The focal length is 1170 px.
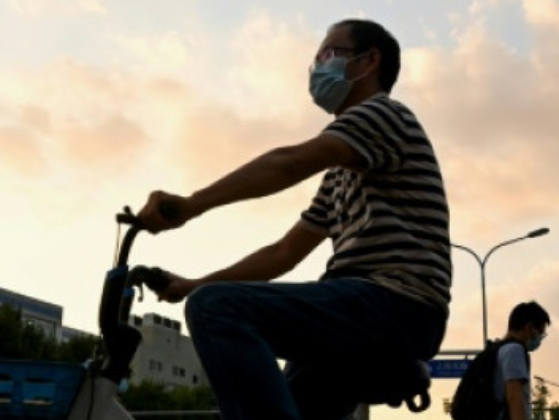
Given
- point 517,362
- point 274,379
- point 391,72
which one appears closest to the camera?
point 274,379

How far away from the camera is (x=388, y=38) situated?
3647mm

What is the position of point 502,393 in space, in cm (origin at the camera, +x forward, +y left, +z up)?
(698, -128, -106)

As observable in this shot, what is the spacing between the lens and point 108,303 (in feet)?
10.6

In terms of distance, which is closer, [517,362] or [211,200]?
[211,200]

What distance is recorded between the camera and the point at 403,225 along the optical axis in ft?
10.9

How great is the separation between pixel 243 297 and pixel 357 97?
2.66 feet

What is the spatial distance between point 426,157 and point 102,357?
1080 millimetres

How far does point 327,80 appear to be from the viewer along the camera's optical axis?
3606 millimetres

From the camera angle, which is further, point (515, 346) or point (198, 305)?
point (515, 346)

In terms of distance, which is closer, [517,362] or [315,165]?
[315,165]

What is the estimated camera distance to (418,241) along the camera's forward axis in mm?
3328

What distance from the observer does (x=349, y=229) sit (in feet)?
11.3

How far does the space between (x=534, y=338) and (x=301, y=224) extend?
11.9 ft

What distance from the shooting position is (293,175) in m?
3.15

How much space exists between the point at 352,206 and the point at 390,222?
0.17 m

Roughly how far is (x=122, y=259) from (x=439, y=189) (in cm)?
92

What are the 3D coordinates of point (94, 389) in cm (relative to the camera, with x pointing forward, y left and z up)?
(324, 52, -50)

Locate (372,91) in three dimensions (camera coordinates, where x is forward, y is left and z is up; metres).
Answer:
(3.61, -0.28, 0.36)

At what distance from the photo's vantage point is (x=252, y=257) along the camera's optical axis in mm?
4029

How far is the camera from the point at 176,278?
3525 mm

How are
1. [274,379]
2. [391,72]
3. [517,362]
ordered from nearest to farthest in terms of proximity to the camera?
[274,379] → [391,72] → [517,362]

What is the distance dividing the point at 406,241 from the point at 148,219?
2.39ft
